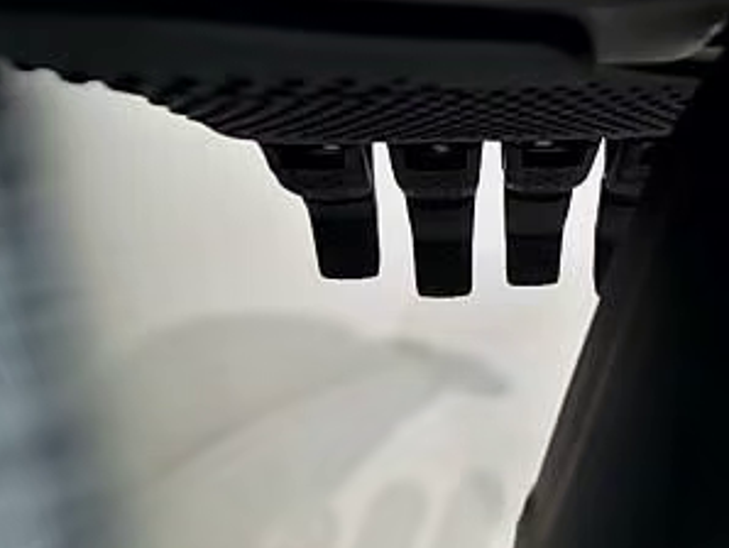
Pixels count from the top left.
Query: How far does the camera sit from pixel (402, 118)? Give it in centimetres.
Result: 8.6 centimetres
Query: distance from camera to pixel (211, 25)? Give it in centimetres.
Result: 6.4 centimetres
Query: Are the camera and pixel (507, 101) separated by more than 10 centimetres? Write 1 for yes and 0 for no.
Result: 0
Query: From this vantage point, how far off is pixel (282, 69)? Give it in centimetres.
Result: 7.2 centimetres
